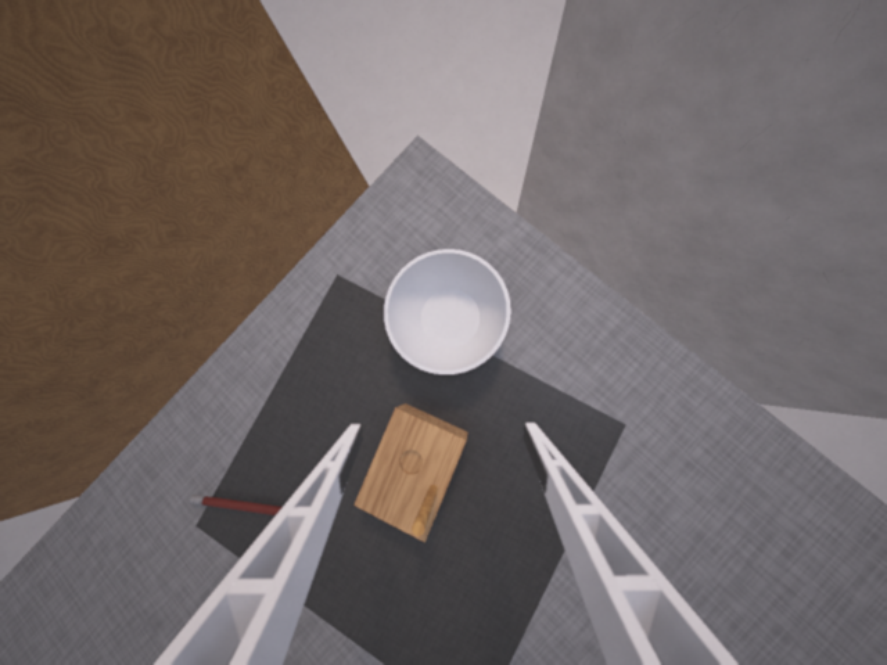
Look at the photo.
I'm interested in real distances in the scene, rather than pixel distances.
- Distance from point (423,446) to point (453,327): 11.1 centimeters
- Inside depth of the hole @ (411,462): 0.4 centimeters
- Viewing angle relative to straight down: 10°
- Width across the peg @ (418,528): 0.8 centimeters
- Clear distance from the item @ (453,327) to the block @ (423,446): 4.0 centimeters
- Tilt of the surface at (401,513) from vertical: 90°
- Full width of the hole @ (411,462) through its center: 2.0 centimeters
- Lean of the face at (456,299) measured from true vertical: 88°
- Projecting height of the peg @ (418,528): 6.4 centimeters
